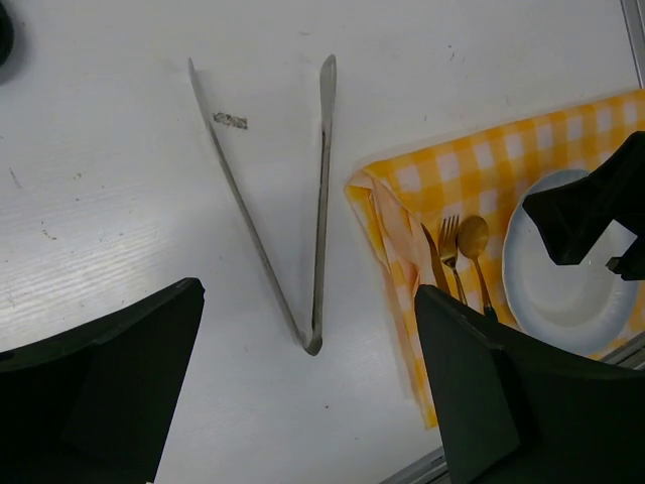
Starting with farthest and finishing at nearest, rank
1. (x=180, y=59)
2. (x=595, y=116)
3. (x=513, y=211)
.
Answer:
1. (x=595, y=116)
2. (x=513, y=211)
3. (x=180, y=59)

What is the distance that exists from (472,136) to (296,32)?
206mm

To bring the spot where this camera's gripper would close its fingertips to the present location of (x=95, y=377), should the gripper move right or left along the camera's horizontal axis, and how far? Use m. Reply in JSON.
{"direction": "left", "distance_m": 0.043}

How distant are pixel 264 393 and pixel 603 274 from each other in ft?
1.359

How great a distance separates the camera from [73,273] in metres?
0.312

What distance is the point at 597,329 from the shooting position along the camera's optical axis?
447mm

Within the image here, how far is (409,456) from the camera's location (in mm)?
411

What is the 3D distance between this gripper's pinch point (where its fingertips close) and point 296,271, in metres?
0.224

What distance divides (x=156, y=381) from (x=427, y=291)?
9.0cm

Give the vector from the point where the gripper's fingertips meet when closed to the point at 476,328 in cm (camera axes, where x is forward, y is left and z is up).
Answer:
(-5.2, -4.4, -0.4)

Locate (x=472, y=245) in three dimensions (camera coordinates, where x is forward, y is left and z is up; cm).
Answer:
(41.7, -15.8, 0.0)

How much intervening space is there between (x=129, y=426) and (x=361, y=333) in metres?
0.310

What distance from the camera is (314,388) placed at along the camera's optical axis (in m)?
0.378

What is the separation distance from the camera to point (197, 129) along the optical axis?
34.4cm

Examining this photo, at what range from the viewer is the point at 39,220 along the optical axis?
30.5 cm

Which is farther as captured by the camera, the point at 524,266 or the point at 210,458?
the point at 524,266

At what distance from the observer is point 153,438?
0.368 ft

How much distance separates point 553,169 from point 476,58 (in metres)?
0.159

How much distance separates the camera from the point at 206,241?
346 millimetres

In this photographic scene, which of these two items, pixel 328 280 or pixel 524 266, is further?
pixel 524 266

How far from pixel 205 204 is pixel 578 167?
44.2 cm

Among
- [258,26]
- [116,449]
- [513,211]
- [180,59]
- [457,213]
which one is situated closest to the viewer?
[116,449]

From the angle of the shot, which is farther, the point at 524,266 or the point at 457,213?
the point at 524,266

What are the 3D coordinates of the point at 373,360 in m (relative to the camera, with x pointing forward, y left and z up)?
(0.398, -0.051, -0.115)

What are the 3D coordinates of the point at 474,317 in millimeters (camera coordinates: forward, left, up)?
(106, -41, -19)

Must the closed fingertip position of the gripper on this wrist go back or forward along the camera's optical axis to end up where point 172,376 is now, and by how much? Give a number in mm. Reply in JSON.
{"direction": "back", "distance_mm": 24}

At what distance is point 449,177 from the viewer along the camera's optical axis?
0.398 meters
